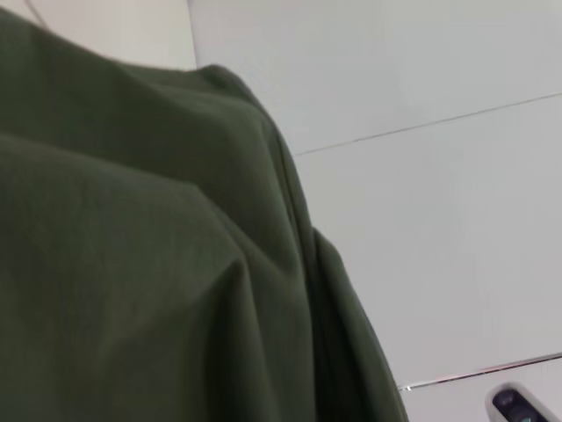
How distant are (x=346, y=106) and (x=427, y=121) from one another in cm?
12.7

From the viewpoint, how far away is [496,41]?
0.86m

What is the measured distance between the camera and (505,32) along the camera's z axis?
860mm

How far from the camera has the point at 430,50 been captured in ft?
2.85

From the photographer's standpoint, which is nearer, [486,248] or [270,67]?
[486,248]

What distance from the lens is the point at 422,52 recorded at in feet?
2.85

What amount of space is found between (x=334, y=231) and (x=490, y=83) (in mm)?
338

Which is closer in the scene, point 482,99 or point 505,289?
point 505,289

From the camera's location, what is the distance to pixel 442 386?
0.66 meters

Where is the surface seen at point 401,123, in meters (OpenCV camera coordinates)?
(0.195, -0.140, 0.823)

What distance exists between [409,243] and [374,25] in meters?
0.39

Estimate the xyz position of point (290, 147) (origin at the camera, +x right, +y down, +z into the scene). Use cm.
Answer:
(2.4, -10.6, 83.9)

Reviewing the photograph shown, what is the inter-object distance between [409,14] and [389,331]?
0.53 meters

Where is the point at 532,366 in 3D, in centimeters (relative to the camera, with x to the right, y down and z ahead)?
(31.1, 18.3, 65.2)

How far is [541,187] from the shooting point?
29.33 inches

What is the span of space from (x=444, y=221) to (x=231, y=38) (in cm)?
49.0

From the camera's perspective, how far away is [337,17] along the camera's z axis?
92.6 cm

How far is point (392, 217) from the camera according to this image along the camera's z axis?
763mm

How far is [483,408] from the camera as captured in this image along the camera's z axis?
0.64 m

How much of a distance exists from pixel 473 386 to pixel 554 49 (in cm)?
53.3
